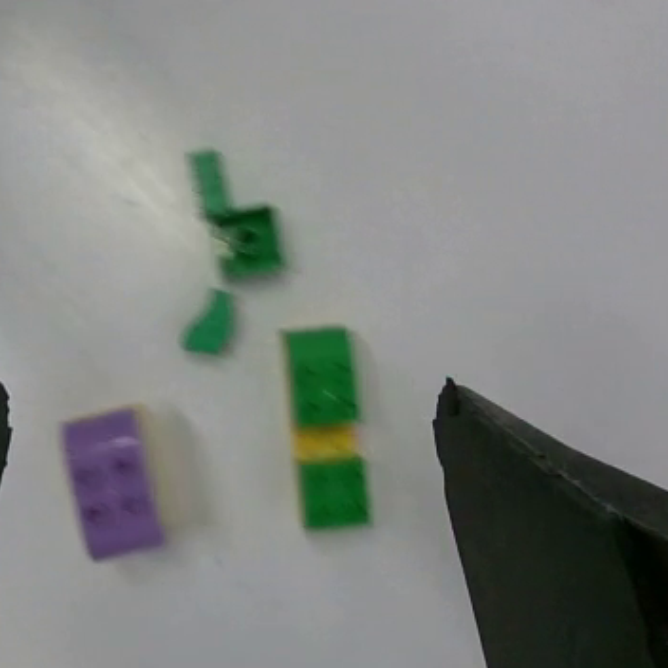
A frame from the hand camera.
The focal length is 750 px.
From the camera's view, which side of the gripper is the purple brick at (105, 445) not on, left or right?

Right.

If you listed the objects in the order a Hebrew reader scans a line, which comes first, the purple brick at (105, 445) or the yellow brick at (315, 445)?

The yellow brick.

